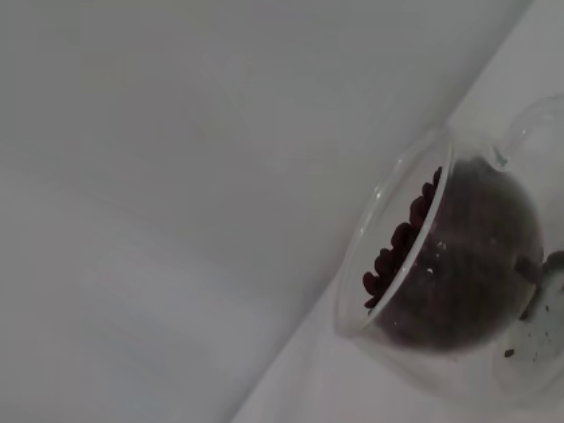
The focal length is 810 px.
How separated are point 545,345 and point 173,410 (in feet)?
1.862

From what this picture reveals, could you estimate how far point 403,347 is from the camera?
29.9 cm

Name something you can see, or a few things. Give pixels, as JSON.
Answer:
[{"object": "glass", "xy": [480, 271]}]

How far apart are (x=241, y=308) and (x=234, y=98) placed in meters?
0.205

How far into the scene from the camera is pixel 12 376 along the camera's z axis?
80.6 centimetres

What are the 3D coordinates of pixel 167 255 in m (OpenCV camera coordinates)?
(-0.095, 0.037, 0.691)

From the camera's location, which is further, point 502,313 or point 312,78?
point 312,78

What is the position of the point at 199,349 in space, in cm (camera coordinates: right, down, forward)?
(-7.5, 12.6, 75.0)

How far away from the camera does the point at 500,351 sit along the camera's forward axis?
0.321 meters

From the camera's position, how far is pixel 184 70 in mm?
586

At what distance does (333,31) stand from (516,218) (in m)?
0.294

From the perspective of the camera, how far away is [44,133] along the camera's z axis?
635 millimetres

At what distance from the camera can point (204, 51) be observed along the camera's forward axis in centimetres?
57.5

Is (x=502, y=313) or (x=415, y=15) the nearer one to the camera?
(x=502, y=313)

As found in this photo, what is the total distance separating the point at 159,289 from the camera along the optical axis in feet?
2.341

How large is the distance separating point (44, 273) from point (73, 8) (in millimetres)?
250

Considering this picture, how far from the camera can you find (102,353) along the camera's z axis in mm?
770

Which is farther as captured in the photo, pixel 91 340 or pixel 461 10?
pixel 91 340
